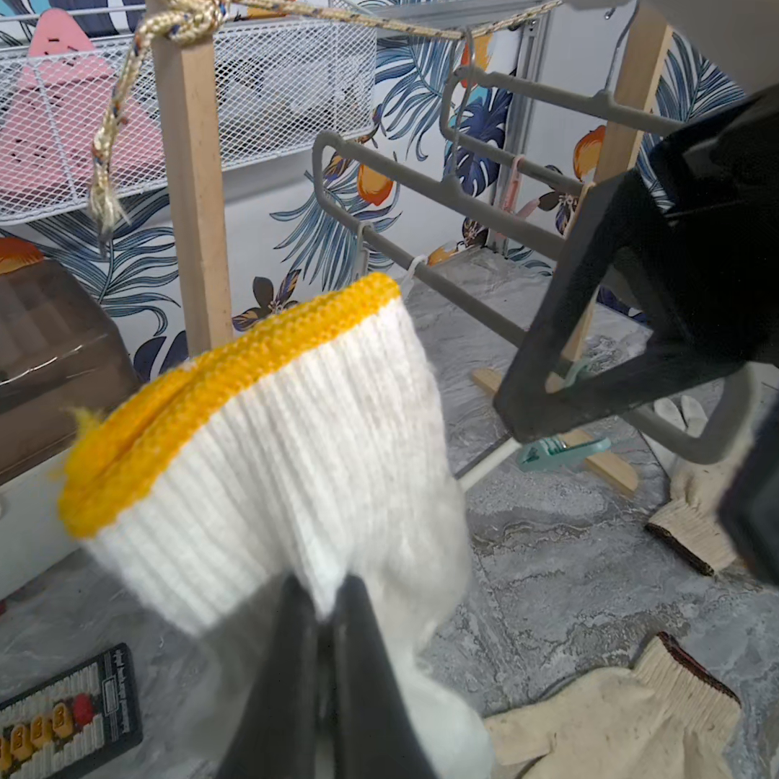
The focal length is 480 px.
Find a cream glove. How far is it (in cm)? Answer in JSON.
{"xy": [635, 728], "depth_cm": 36.2}
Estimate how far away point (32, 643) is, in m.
0.423
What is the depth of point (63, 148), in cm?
38.0
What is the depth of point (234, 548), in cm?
9.2
